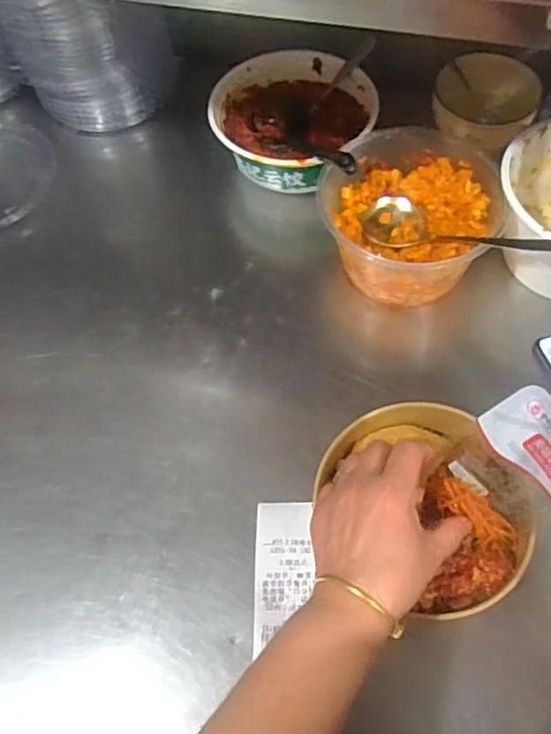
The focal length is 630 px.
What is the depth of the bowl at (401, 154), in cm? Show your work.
Opposite edges: (317, 209), (505, 209)
Physical span ≈ 17.9 cm
Apparent span = 505 - 317 = 188 px
Distance = focal length * physical span / apparent span = 630 * 17.9 / 188 = 60.0 cm
